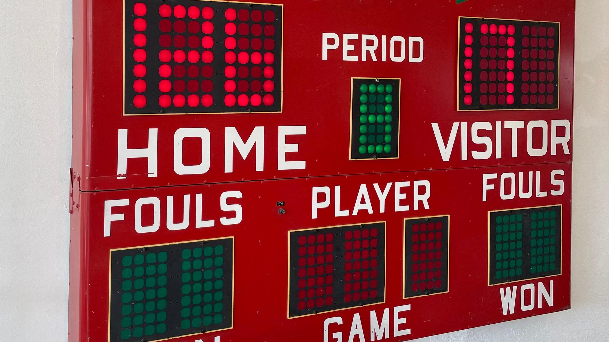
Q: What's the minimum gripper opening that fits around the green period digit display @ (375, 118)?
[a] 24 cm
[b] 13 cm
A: b
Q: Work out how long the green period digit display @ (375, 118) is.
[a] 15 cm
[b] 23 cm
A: b
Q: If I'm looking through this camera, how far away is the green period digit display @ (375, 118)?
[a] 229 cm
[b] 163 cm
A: a
